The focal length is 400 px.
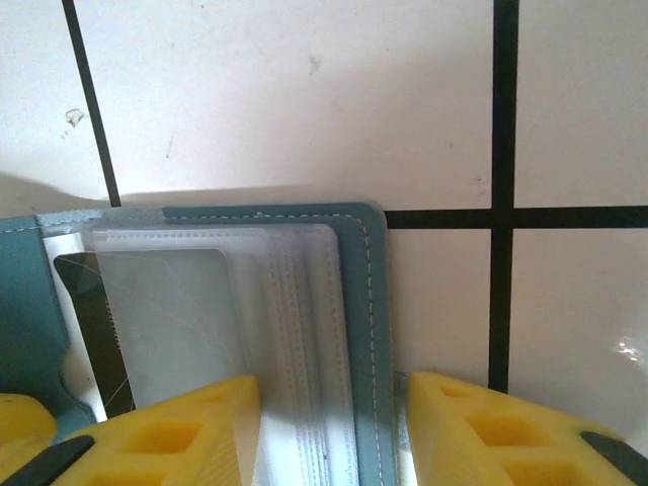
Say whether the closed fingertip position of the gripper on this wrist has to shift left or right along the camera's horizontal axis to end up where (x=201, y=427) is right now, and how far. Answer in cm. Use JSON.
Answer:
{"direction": "left", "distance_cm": 2.3}

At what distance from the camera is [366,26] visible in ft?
0.25

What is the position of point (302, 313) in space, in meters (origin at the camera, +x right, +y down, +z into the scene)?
(-0.005, 0.014, 0.087)

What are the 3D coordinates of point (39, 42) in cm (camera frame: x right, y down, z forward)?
(-7.5, -5.5, 10.5)

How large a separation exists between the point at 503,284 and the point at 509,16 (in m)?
0.05

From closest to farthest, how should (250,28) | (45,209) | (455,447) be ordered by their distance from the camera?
1. (455,447)
2. (250,28)
3. (45,209)

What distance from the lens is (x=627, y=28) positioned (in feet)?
0.20

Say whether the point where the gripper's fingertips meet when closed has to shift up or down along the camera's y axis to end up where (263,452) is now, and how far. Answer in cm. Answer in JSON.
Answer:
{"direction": "down", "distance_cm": 1.9}

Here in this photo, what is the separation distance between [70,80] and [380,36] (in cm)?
8.4

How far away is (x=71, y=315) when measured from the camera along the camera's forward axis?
0.11m

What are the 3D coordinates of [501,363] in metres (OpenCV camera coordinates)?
(0.038, 0.025, 0.084)

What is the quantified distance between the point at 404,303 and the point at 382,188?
26 mm

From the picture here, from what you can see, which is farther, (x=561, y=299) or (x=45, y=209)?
(x=45, y=209)

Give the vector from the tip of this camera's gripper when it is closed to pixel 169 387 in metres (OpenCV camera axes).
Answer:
(-0.043, 0.003, 0.012)

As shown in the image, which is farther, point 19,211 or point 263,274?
point 19,211

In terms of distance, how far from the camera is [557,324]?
0.08 m

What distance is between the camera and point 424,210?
81 millimetres

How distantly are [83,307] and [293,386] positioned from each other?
0.205ft

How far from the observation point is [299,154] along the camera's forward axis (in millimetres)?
87

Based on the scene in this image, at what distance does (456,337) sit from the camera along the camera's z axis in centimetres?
8.6

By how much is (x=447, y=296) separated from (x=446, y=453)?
0.102 ft

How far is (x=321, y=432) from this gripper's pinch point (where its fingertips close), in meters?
0.01

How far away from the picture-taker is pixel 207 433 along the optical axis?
0.07 meters

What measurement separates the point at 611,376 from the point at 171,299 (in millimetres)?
96

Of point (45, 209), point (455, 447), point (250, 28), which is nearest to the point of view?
point (455, 447)

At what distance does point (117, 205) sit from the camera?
11.2 cm

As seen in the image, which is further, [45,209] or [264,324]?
[45,209]
